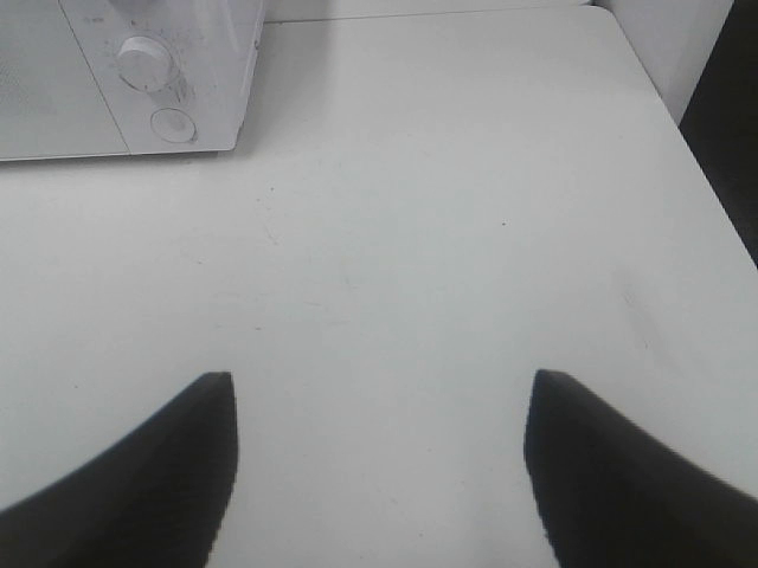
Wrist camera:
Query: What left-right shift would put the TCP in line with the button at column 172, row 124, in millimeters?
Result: 165 to the left
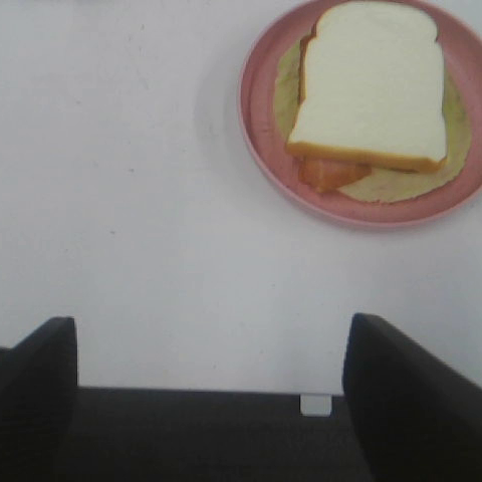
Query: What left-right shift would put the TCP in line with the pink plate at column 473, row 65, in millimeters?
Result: 216 to the right
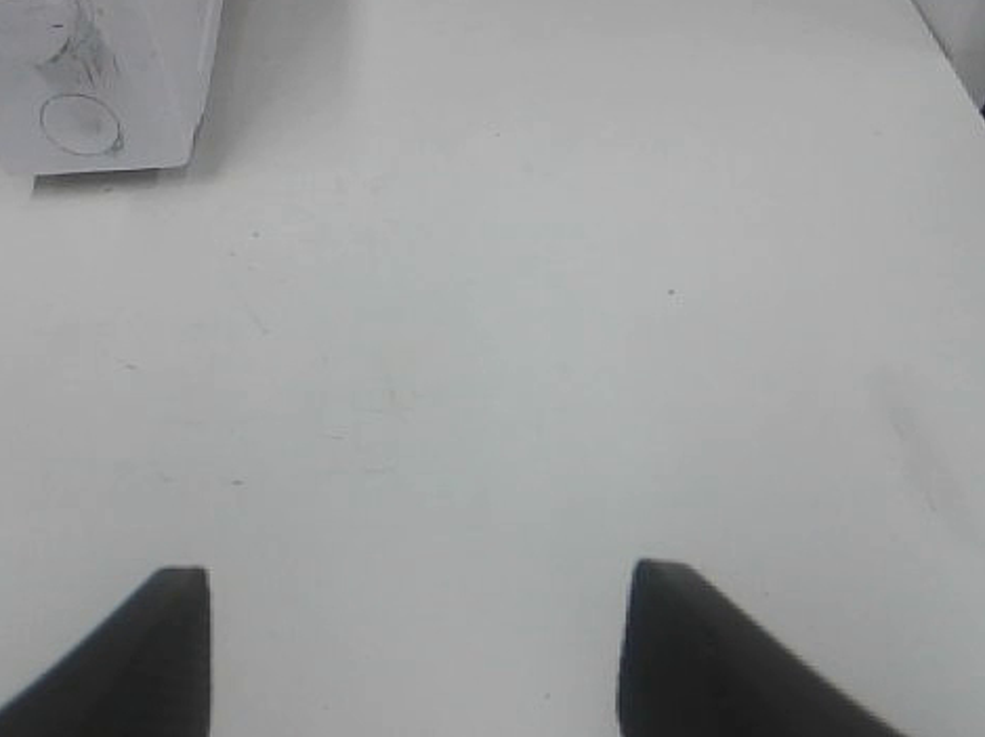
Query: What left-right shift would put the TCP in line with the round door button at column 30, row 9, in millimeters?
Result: 151 to the left
